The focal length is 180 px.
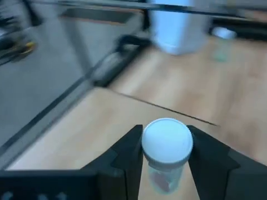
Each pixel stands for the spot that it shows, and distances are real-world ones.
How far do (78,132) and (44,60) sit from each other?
7.028 feet

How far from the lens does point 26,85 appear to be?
1.82m

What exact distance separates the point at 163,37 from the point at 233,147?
0.28 m

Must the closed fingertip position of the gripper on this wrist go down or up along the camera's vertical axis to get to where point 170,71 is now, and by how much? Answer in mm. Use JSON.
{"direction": "up", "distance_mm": 80}

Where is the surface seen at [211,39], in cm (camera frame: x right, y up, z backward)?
(20.0, 15.6, -44.6)

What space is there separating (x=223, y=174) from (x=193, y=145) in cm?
2.7

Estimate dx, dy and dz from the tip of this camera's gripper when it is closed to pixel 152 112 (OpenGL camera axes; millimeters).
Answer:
(7, 2, -138)

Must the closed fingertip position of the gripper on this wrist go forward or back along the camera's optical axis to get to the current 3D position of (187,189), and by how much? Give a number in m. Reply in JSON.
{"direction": "forward", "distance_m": 0.062}

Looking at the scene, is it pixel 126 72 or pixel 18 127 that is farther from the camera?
pixel 18 127

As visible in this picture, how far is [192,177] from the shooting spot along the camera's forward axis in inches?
7.00

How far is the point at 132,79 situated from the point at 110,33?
2178 millimetres

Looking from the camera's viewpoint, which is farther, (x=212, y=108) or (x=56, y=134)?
(x=212, y=108)

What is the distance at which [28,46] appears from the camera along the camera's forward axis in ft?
7.50

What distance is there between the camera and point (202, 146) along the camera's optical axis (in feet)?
0.25

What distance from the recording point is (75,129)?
24.9 cm

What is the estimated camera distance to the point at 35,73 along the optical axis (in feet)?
6.39

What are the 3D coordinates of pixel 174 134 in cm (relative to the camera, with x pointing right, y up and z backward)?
(2.2, -1.8, -9.3)

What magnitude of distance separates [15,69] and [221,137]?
2320 mm

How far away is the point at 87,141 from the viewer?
0.758 feet

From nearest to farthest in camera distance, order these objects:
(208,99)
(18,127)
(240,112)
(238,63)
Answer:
(240,112) → (208,99) → (238,63) → (18,127)

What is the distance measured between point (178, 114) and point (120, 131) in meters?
0.08

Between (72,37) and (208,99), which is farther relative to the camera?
(72,37)

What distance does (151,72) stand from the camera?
15.26 inches

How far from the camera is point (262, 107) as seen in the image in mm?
275

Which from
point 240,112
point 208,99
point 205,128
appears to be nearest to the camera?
point 205,128

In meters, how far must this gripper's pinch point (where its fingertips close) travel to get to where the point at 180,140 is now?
0.02

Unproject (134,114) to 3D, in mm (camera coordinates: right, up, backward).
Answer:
(2, -20, -250)
